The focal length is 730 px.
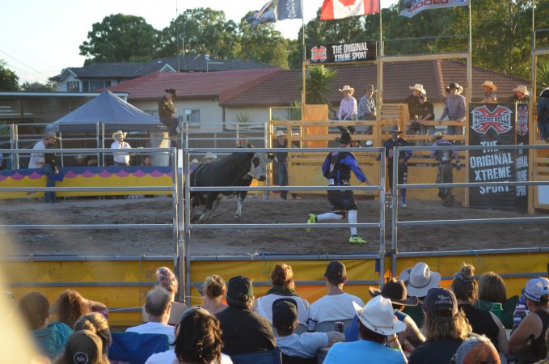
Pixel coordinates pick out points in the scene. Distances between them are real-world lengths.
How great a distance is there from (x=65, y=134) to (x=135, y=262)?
18055mm

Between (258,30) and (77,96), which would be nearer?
(77,96)

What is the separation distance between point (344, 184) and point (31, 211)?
7.54 meters

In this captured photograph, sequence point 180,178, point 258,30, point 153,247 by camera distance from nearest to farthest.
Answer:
point 180,178
point 153,247
point 258,30

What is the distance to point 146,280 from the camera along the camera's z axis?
8.34 meters

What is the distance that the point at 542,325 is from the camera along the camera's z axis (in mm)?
5281

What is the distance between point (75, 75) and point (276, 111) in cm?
3013

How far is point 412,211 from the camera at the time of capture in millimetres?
14445

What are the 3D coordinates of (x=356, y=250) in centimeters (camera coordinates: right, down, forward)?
(116, 97, 1029)

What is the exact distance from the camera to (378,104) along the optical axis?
17641 millimetres

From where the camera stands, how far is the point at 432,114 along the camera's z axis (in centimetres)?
1753

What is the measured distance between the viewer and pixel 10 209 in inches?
608

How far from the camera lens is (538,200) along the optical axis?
13570 mm

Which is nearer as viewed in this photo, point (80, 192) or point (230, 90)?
point (80, 192)

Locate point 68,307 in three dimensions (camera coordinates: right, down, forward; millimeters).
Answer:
(-1494, 911, 5270)

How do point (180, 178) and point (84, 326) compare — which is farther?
point (180, 178)

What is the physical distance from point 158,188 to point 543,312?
457cm

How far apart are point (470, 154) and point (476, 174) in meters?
0.41

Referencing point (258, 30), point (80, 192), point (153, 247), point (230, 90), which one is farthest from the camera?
point (258, 30)

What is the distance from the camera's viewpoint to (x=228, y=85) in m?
46.4

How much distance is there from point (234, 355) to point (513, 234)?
8.29 m

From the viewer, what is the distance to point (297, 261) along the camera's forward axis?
830 cm

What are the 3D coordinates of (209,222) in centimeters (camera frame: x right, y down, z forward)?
(-119, 75, 1338)
